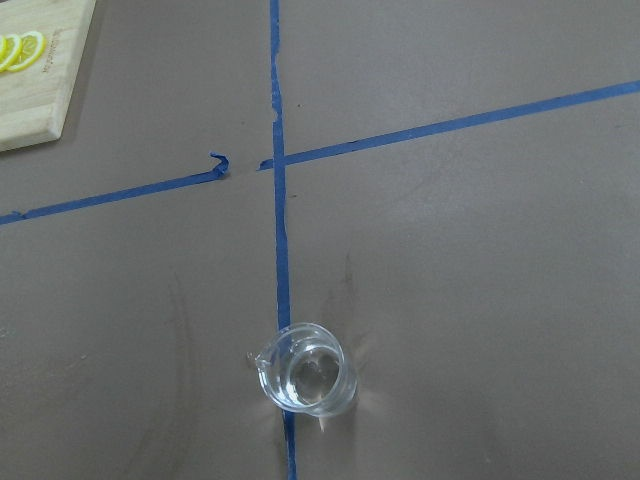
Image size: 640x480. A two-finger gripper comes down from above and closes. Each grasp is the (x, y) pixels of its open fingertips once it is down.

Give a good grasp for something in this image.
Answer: [[260, 396], [355, 338]]

